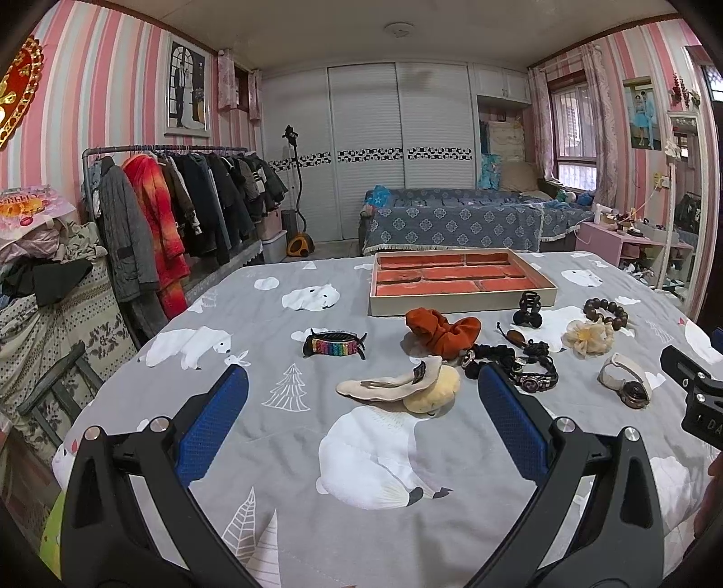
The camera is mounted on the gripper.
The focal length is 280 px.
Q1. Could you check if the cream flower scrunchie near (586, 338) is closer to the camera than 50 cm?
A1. Yes

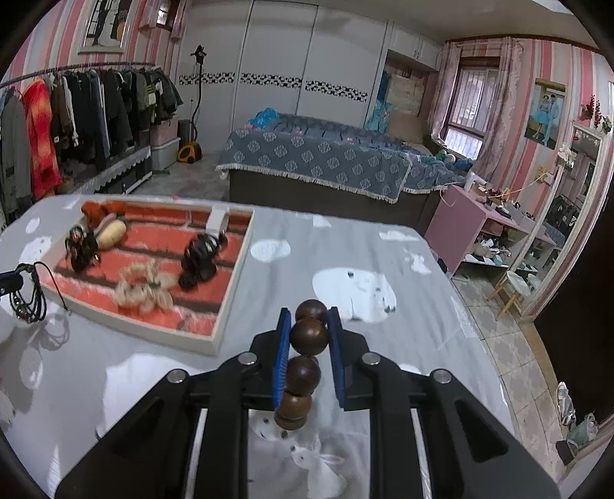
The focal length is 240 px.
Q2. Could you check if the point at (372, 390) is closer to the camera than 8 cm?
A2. Yes

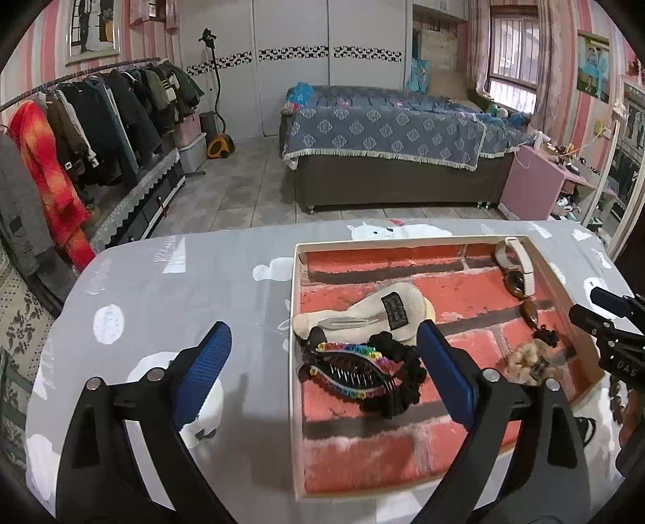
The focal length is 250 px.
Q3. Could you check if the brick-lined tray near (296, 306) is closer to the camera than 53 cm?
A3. Yes

